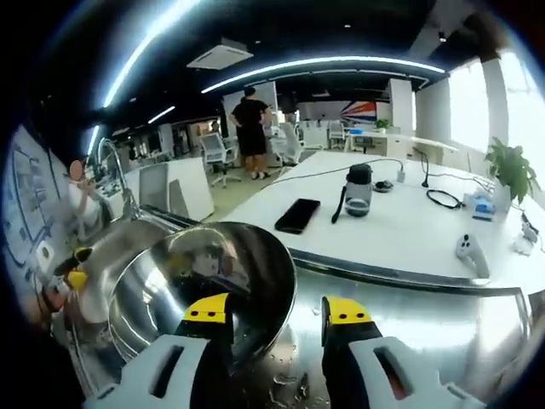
> At what distance from the camera does the bowl at (187, 290) appear? (Unit: centimetres) Number only.
17.7
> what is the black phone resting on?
the white table
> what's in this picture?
A fisheye view of an office with a gripper over a metal sink area, a large shiny bowl at the left, a white table with a phone and other small items behind it, and people in the background.
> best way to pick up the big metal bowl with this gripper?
pinch it by the rim
